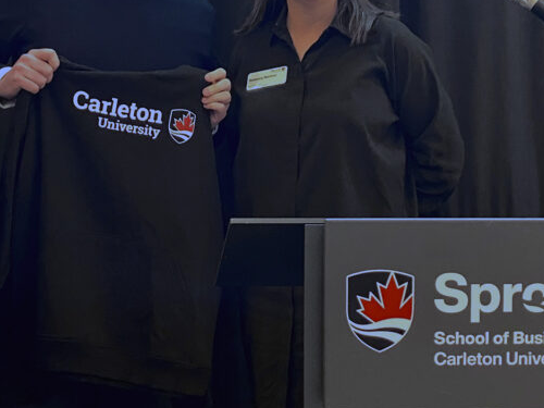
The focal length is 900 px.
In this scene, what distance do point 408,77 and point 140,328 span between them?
855 mm

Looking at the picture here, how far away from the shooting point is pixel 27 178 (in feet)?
6.81

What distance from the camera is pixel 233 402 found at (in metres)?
2.59

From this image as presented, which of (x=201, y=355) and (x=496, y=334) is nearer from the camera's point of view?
(x=496, y=334)

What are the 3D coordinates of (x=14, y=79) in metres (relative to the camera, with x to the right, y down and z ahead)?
(-0.59, -0.29, 2.03)

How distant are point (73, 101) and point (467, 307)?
109 centimetres

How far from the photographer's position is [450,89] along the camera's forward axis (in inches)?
103

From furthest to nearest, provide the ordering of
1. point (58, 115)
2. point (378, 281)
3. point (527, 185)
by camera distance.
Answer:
point (527, 185), point (58, 115), point (378, 281)

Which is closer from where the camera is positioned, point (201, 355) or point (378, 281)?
point (378, 281)

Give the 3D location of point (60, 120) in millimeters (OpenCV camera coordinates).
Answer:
(-497, -197, 2084)

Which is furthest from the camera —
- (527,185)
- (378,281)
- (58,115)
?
(527,185)

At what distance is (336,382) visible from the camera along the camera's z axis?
4.53 feet

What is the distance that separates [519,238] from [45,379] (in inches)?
47.9

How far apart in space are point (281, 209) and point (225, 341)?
0.62 meters

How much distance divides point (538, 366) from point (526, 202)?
4.27 ft

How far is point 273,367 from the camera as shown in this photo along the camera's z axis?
82.9 inches

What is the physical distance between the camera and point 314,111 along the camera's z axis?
6.80 ft

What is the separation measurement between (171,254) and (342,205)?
1.35 ft

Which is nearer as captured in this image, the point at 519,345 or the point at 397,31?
the point at 519,345

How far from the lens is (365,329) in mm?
1387

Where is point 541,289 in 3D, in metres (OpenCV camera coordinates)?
(0.41, 0.13, 1.42)

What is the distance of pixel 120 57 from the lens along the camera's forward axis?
2144 mm

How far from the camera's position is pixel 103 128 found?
2.08m
